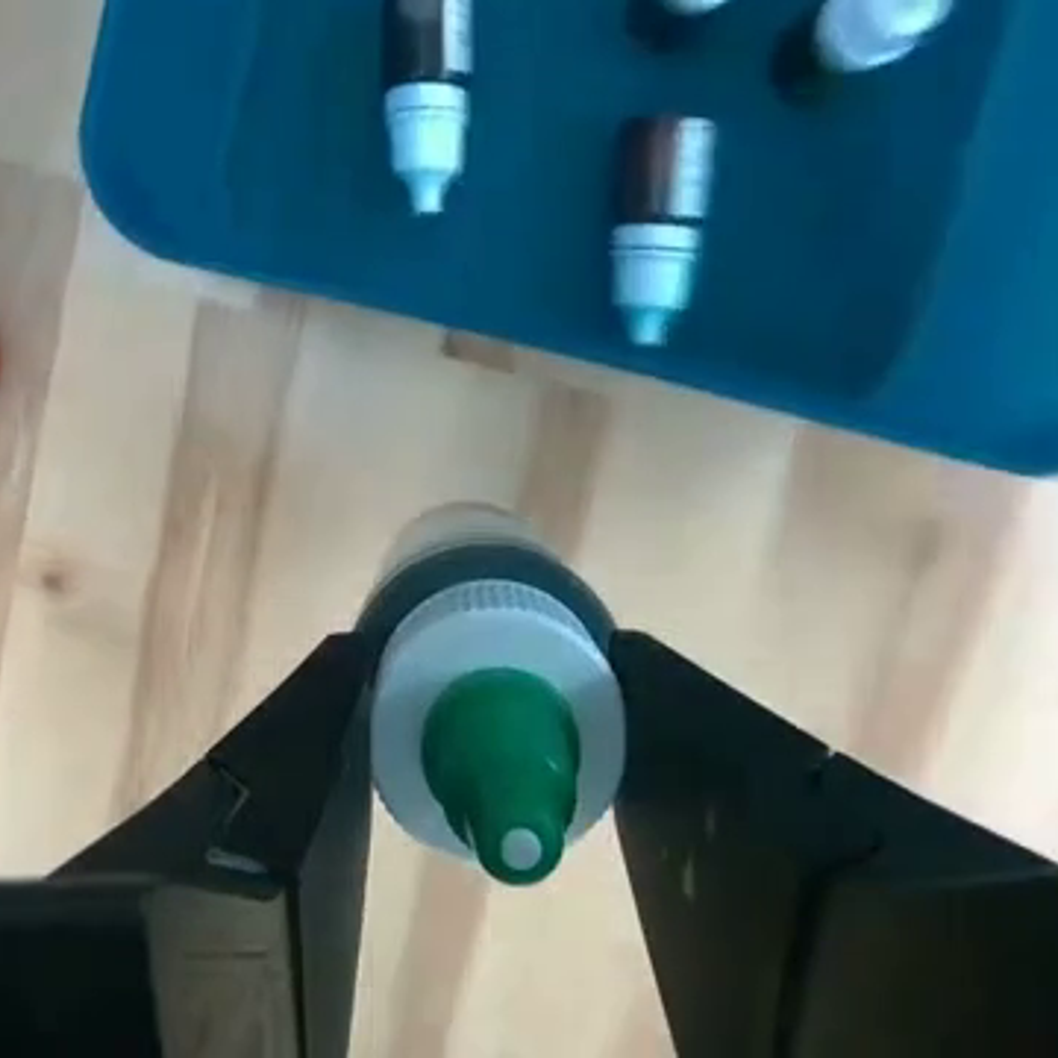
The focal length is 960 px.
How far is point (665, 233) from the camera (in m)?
0.201
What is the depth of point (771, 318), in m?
0.222
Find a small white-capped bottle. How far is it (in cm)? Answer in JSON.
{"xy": [430, 113], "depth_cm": 19.7}
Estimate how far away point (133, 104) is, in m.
0.163
